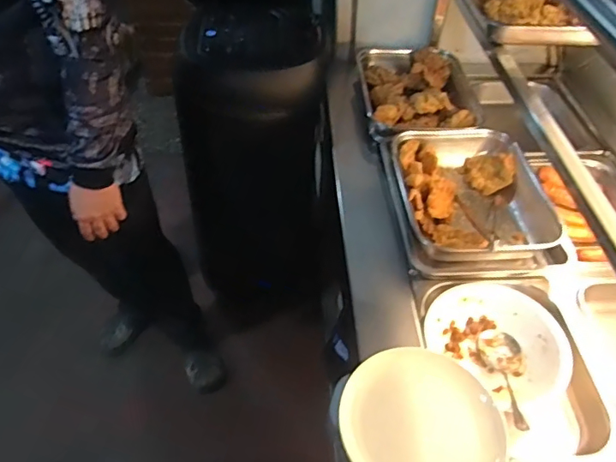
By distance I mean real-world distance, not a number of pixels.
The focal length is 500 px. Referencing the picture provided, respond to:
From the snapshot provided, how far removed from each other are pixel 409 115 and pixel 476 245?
1.264 ft

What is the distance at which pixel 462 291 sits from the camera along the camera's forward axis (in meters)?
0.862

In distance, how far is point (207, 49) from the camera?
1216 mm

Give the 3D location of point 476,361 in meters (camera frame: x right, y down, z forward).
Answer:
(0.282, 0.218, 0.830)

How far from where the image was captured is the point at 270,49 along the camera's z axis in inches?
46.82

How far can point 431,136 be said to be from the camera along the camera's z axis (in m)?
1.061

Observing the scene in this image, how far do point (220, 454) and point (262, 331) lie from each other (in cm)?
38.1

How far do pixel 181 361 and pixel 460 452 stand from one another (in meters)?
1.138

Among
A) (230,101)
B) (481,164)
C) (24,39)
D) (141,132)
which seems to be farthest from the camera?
(141,132)

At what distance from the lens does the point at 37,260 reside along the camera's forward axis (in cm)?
173.4

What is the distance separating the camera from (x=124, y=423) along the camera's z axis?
1.542 m

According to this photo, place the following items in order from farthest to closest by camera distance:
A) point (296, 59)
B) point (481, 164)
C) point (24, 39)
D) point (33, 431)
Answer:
point (33, 431)
point (296, 59)
point (481, 164)
point (24, 39)

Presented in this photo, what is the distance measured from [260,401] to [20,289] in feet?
3.003

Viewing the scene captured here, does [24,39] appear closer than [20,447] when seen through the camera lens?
Yes

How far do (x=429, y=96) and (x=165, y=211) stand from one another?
3.382 ft

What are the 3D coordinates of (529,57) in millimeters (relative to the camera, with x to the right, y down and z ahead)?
(638, -499, 1436)

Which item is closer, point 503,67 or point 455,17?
point 503,67

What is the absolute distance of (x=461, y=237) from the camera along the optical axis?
92.2 cm

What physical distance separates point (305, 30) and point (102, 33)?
0.637 m

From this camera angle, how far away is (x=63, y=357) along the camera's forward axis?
1.595m

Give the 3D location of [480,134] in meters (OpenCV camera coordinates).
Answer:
(0.375, -0.210, 1.082)

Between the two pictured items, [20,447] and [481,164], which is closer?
[481,164]

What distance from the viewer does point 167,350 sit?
162.9 centimetres
